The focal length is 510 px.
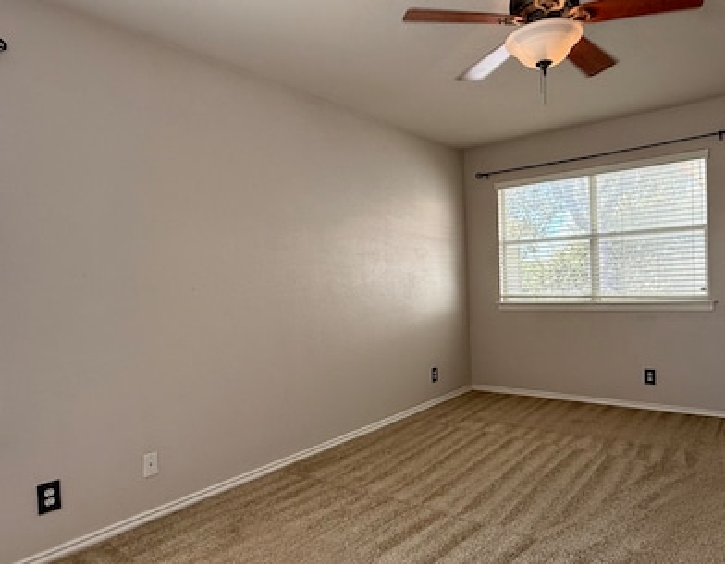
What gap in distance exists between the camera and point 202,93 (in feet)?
9.71

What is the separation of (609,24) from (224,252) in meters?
2.37

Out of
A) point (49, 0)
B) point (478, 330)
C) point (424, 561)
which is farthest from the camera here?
point (478, 330)

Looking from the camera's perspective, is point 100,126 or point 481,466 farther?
point 481,466

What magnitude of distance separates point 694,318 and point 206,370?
140 inches

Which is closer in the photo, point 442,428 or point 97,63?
point 97,63

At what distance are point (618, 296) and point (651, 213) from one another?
73 cm

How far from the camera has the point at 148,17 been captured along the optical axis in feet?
8.50

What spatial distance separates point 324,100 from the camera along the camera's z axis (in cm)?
366

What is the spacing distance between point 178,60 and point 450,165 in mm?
2719

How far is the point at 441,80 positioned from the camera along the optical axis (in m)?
3.29

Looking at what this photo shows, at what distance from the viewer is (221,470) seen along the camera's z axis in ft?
9.72

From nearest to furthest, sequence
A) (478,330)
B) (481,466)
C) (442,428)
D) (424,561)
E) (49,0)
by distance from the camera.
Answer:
(424,561), (49,0), (481,466), (442,428), (478,330)

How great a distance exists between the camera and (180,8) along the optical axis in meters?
2.50

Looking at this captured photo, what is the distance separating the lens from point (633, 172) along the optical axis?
4039 millimetres

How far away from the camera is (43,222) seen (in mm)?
2365

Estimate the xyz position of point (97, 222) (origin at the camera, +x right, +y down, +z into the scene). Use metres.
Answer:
(-1.21, -0.27, 2.52)

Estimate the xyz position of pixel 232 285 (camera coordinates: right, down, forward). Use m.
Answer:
(-0.73, 0.03, 3.06)

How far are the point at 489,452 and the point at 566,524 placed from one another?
1014 millimetres

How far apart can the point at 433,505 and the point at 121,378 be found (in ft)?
5.43

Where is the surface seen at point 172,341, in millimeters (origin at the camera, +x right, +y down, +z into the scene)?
(-967, 314, 2781)

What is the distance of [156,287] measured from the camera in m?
2.72

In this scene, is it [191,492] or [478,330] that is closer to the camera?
[191,492]
